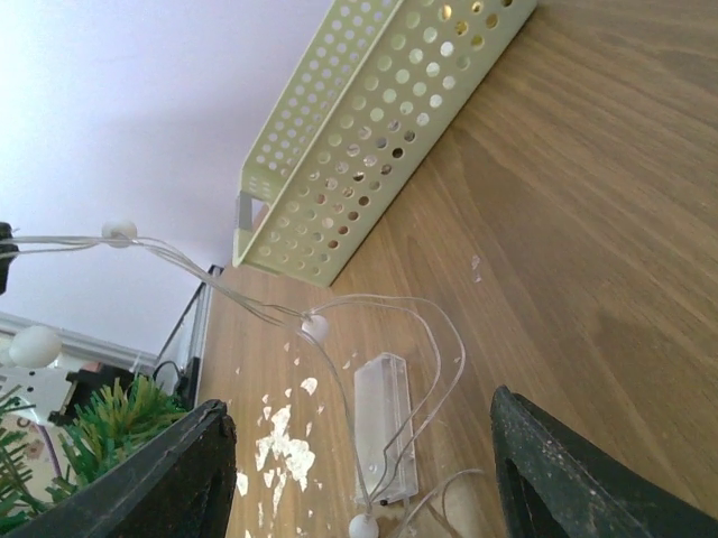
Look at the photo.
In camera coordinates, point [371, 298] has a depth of 12.7 inches.
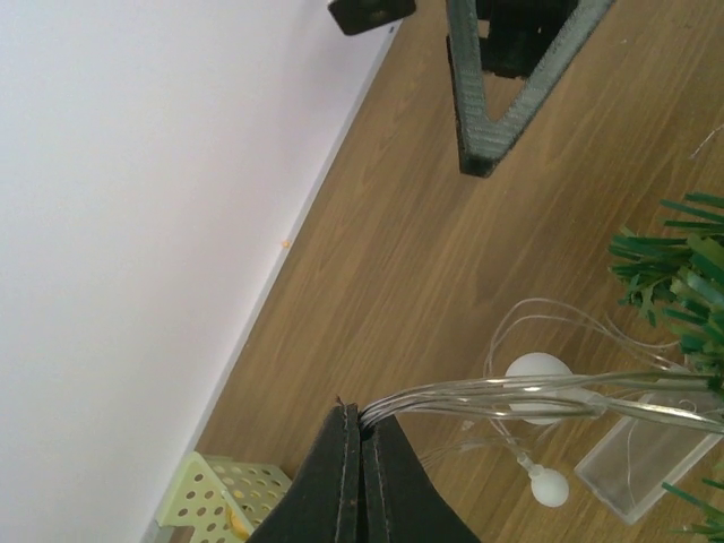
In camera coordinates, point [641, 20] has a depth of 11.6 inches.
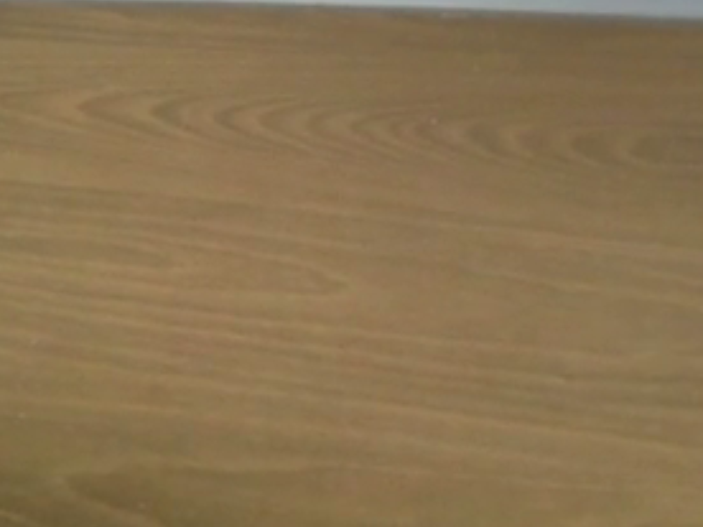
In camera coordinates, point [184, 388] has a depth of 15.0 inches.
